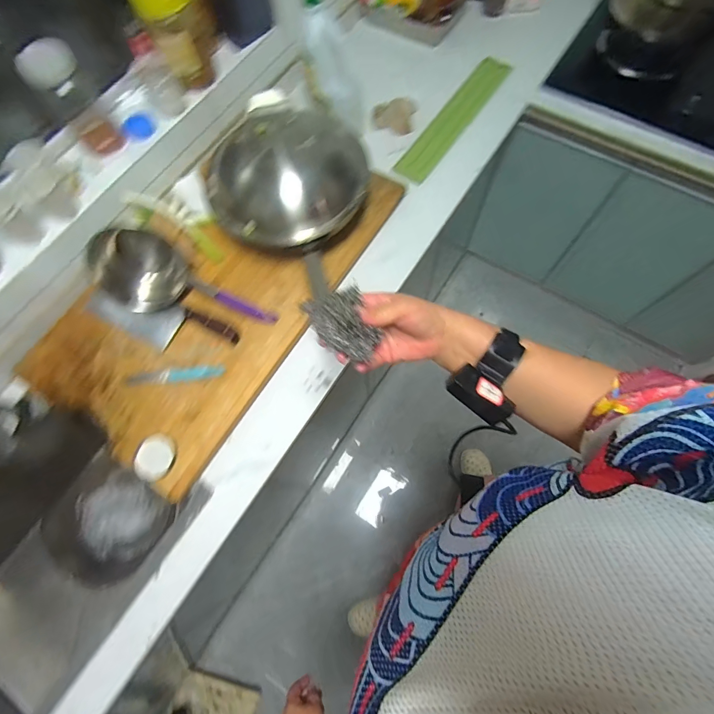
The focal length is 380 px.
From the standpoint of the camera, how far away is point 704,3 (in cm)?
81.8

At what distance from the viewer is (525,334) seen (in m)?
1.576

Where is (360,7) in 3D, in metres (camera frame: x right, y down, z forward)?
(0.010, -0.980, 1.077)

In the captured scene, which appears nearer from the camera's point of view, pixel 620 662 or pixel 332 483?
pixel 620 662

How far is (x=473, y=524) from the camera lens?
0.272m

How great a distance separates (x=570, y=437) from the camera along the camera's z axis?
391 mm

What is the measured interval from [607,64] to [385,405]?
1.175 m

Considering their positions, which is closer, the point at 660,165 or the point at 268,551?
the point at 660,165

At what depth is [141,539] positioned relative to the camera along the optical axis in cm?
78.0

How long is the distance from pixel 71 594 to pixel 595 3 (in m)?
1.962

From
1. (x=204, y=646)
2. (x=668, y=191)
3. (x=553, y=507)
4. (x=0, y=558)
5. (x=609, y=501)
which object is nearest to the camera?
(x=609, y=501)

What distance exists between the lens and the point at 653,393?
30.4 cm

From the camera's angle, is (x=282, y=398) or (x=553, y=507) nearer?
(x=553, y=507)

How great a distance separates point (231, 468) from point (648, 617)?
61.6 centimetres

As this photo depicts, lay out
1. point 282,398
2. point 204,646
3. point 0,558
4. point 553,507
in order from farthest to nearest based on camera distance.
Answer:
point 204,646 → point 0,558 → point 282,398 → point 553,507

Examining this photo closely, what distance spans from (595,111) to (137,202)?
40.68 inches

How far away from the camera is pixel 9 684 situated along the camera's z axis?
718mm

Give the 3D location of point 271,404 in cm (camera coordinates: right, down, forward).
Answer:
(-15.9, 9.0, 70.1)

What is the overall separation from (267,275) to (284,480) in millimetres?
825

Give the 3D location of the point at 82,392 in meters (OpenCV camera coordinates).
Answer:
(-0.525, 0.069, 0.729)

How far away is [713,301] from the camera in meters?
1.153

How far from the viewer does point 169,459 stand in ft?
2.114

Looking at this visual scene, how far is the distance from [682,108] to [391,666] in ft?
4.261
